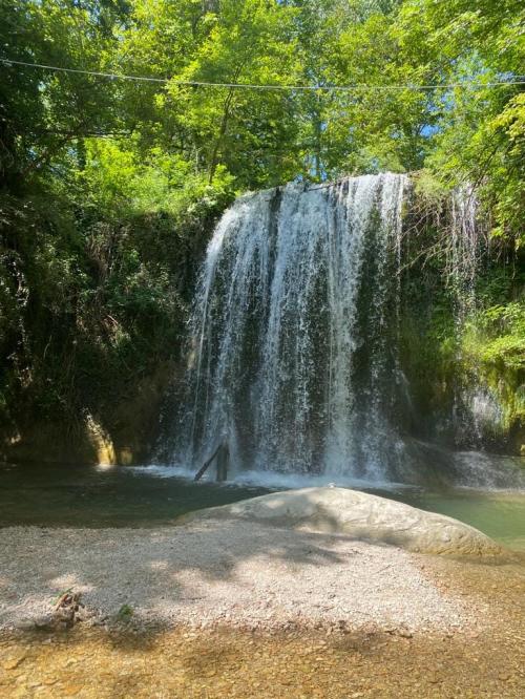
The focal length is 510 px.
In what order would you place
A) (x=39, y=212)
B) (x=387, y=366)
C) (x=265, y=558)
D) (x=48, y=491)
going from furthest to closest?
1. (x=387, y=366)
2. (x=39, y=212)
3. (x=48, y=491)
4. (x=265, y=558)

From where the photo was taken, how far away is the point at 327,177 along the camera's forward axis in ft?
68.4

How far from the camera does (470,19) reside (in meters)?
7.14

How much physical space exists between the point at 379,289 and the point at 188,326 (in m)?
4.46

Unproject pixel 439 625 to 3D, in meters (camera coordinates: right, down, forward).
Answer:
(1.09, 1.70, 3.16)

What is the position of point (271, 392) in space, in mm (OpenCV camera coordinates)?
(191, 908, 10922)

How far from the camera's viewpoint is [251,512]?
5668 mm

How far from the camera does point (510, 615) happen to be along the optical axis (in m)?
3.40

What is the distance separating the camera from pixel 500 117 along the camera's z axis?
750 cm

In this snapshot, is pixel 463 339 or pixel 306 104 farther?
pixel 306 104

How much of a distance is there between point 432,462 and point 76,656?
25.6ft

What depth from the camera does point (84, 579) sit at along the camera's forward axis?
346cm

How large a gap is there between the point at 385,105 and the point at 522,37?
38.0 ft

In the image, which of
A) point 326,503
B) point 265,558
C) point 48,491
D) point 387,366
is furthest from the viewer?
point 387,366

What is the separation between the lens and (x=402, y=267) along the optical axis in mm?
11188

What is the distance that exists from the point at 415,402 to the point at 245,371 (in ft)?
12.0

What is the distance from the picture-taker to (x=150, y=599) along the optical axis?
320 centimetres

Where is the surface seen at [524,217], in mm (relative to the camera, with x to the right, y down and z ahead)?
(4646, -2337, 9070)

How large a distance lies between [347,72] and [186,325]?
45.5 feet

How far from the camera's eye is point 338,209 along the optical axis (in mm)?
11930

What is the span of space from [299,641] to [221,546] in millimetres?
1485

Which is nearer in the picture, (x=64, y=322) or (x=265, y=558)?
(x=265, y=558)

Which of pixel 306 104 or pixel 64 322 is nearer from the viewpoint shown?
pixel 64 322
